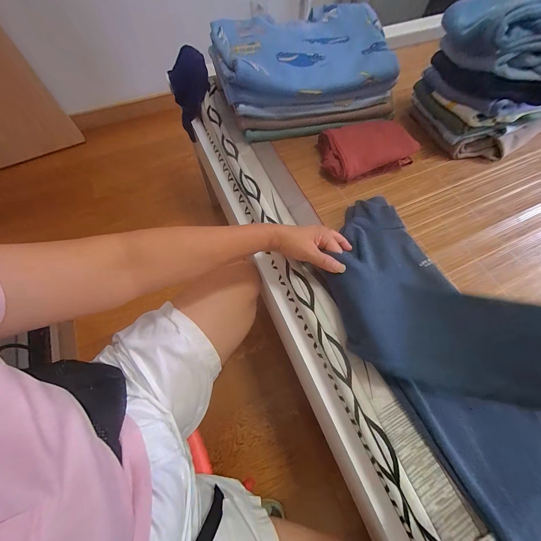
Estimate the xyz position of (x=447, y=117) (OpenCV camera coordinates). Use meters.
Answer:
(0.373, -0.323, 0.516)

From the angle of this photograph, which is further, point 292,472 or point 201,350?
point 292,472

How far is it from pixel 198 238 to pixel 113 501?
11.36 inches

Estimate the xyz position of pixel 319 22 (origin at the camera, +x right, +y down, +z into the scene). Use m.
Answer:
(0.101, -0.516, 0.512)

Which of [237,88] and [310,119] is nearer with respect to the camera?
[237,88]

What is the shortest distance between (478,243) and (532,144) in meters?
0.340

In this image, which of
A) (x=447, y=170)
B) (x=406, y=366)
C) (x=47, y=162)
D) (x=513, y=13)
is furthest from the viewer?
(x=47, y=162)

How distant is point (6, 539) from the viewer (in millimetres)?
155

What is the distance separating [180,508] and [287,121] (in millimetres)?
686

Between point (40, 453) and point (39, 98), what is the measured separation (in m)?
1.279

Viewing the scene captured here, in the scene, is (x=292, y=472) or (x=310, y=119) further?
(x=292, y=472)

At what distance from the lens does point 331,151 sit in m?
0.502

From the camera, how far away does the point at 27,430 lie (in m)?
0.188

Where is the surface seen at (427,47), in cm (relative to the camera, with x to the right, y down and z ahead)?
(49.3, -70.1, 76.9)

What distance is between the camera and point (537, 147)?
1.826 ft

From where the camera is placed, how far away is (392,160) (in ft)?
1.602

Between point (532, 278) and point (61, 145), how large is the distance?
157.1 centimetres

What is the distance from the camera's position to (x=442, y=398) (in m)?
0.331

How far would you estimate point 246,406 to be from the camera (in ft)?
2.349

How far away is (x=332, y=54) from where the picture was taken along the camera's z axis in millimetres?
492

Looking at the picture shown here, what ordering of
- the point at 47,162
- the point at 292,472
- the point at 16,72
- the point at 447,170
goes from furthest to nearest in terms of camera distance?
the point at 47,162, the point at 16,72, the point at 292,472, the point at 447,170

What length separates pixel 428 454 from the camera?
1.029 ft

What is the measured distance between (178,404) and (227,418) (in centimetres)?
34.8
